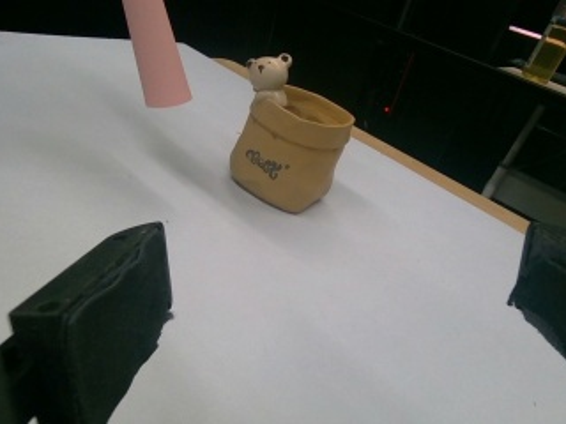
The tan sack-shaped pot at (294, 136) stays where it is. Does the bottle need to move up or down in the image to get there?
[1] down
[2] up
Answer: 1
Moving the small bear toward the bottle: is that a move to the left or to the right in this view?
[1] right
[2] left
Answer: 1
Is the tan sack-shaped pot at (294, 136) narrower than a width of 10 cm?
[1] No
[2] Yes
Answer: 2
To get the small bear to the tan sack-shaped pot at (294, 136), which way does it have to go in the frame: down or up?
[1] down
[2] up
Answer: 1
